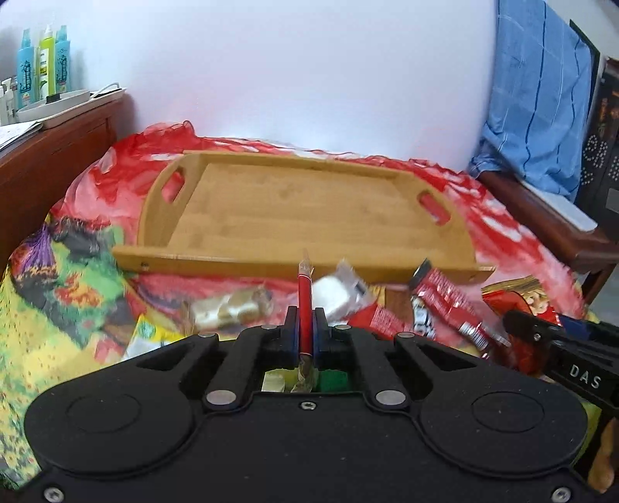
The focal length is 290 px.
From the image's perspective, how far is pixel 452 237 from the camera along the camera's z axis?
1.024 feet

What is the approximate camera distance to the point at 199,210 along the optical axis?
0.306 m

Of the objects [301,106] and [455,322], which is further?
[301,106]

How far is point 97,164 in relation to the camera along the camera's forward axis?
0.404 metres

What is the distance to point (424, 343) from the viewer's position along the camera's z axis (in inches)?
3.44

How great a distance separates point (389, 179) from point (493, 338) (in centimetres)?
32.4

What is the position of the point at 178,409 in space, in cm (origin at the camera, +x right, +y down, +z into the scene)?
(-2.9, 3.6, 5.1)

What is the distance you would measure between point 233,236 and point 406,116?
597 mm

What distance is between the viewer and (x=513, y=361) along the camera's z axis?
0.557 feet

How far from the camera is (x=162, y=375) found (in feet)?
0.208

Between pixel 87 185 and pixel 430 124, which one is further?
pixel 430 124

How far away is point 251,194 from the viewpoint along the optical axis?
1.151 feet

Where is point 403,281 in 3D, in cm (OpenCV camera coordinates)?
(8.9, 3.5, 25.8)

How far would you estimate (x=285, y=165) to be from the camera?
0.435m

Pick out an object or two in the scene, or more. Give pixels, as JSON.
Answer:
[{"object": "thin red snack packet", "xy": [304, 305]}]

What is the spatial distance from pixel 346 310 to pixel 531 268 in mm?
320

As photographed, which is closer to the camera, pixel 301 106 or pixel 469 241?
pixel 469 241

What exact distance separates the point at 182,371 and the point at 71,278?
0.792 feet
